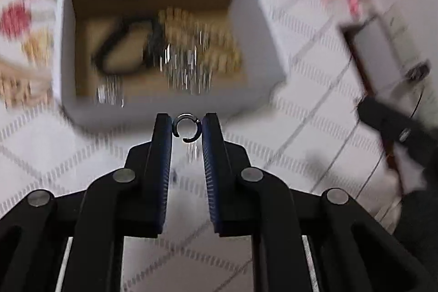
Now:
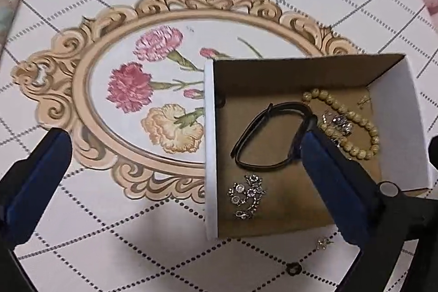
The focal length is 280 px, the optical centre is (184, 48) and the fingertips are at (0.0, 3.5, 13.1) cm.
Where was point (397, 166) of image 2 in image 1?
[258, 72]
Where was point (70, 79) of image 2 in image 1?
out of view
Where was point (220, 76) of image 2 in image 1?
out of view
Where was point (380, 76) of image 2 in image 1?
out of view
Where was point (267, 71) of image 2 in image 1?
out of view
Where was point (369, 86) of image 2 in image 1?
[228, 9]
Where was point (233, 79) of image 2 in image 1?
out of view
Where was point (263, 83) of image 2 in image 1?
[119, 2]
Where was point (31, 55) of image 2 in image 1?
out of view
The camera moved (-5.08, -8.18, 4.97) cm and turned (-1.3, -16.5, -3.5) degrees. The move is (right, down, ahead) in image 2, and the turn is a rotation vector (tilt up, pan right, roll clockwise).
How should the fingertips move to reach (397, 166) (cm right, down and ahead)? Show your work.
Match in image 1: (258, 72)
Lens distortion: too large to triangulate
Estimated depth ≈ 18.2 cm
Right of the camera ≈ 19.4 cm
Down from the camera ≈ 10.8 cm
Offset = (right, down, depth) - fingertips = (19.4, 10.8, 18.2) - (0.0, 3.5, 13.1) = (19.4, 7.3, 5.1) cm
Between the fingers? no
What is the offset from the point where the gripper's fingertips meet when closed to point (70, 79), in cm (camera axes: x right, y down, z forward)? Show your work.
Match in image 1: out of view, so can't triangulate
Estimated depth ≈ 26.4 cm
Right of the camera ≈ -11.5 cm
Down from the camera ≈ 3.1 cm
Offset = (right, down, depth) - fingertips = (-11.5, 3.1, 26.4) - (0.0, 3.5, 13.1) = (-11.5, -0.4, 13.3) cm
Between the fingers? no
